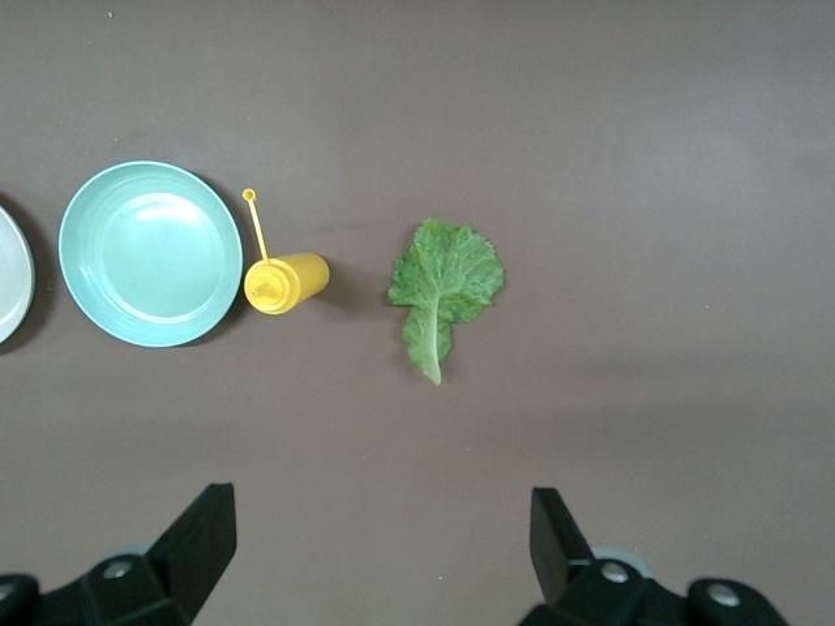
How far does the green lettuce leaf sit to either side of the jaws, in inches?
I'd say 1.7 inches right.
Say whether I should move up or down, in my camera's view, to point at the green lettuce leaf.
Up in the wrist-cam view.
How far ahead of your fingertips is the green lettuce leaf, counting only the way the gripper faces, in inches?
Approximately 15.3 inches.
